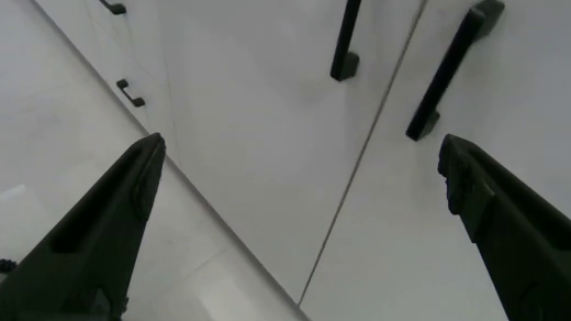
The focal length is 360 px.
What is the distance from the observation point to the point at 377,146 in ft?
1.02

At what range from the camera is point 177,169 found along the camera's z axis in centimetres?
93.1

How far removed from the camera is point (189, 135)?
677 millimetres

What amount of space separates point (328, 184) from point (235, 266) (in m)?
0.46

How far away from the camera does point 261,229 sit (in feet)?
1.98

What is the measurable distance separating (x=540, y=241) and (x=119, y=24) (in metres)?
0.80

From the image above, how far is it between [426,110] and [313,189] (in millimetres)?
212

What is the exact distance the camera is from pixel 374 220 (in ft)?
1.18

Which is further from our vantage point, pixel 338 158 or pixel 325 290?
pixel 325 290

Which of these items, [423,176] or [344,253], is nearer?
[423,176]

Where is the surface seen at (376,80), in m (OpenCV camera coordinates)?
(0.070, -0.062, 0.281)

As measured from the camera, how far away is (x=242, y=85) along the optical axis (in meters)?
0.45

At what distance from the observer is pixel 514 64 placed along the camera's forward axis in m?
0.20

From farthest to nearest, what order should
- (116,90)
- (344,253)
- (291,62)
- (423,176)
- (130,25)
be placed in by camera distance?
(116,90), (130,25), (344,253), (291,62), (423,176)

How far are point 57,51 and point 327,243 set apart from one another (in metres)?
1.16

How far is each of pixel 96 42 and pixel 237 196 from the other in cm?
59.5

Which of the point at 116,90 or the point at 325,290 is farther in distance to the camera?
the point at 116,90

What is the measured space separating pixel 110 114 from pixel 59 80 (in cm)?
23.3

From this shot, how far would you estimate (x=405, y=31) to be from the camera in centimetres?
24.2

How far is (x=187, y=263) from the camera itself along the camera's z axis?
2.544 ft

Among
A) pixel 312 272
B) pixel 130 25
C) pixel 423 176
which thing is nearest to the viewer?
pixel 423 176

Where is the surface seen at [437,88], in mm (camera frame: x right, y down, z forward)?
(91, -43, 217)

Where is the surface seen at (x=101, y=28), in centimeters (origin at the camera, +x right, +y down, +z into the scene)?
(-42.1, -30.2, 80.3)
